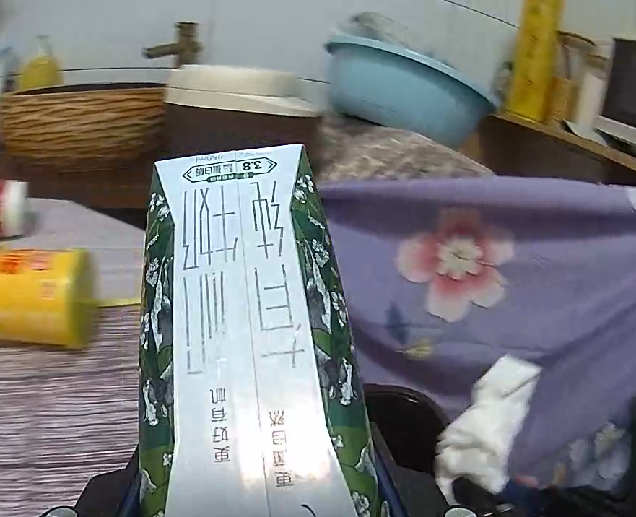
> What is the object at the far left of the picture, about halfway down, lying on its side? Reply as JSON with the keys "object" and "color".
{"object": "cylindrical container", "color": "yellow"}
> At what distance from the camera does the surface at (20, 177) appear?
624 millimetres
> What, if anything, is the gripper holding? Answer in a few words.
a green and white carton
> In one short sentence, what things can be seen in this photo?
There is a green and white carton, a yellow container, a woven basket, a blue basin, a brown container with a cream lid, a purple floral cloth and a crumpled white tissue.
